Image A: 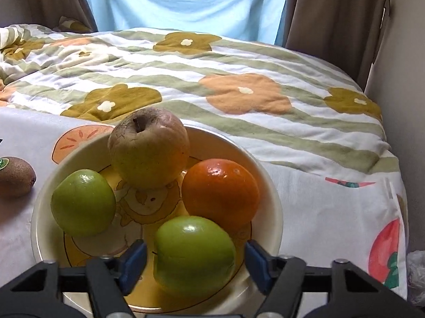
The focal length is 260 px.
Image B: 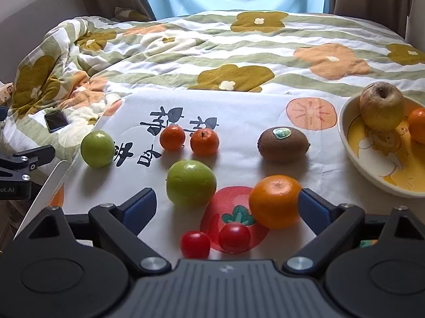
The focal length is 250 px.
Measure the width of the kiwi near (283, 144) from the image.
about 1.8 in
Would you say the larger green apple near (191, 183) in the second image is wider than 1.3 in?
yes
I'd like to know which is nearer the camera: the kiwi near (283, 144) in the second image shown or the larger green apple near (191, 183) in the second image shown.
the larger green apple
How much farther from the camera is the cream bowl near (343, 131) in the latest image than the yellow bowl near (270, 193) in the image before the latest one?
3.6 in
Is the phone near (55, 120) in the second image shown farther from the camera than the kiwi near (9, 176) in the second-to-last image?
yes
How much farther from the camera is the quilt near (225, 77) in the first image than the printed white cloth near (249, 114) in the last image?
16.0 in
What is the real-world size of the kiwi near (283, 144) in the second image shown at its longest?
about 2.6 in
